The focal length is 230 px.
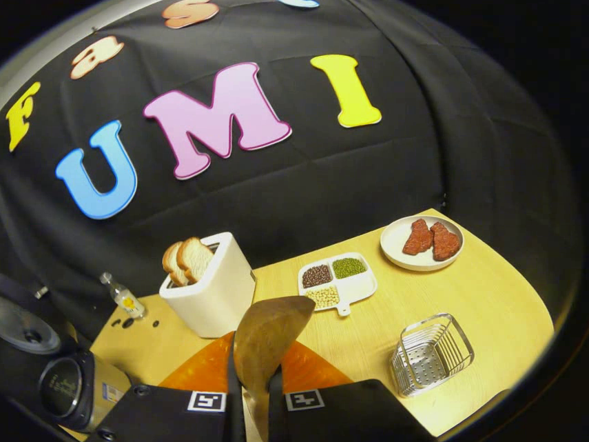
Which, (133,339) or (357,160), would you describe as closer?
(133,339)

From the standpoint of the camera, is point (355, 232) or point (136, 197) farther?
point (355, 232)

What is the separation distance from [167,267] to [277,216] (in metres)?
0.37

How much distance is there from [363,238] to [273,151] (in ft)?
1.19

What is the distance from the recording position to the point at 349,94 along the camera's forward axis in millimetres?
586

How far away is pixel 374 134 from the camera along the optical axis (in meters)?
0.65

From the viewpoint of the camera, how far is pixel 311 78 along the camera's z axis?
54.7 centimetres

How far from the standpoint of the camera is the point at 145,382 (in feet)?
0.86

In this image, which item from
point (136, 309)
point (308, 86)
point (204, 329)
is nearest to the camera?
point (204, 329)

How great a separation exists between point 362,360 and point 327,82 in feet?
2.59

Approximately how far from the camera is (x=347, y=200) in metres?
0.69

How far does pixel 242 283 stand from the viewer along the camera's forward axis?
43.3cm

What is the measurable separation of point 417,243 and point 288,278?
325 millimetres

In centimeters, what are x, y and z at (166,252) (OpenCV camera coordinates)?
(-23.1, 6.4, 34.7)

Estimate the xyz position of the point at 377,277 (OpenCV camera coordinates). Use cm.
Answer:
(18.2, 13.0, 43.3)

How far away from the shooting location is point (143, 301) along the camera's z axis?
56.6 centimetres

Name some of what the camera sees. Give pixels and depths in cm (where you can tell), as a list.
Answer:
- wooden spoon (268,337): 8.5 cm
- wire basket (430,354)
- desk (471,292)
- white holder (216,296): 33.9 cm

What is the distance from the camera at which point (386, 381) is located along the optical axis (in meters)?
0.21
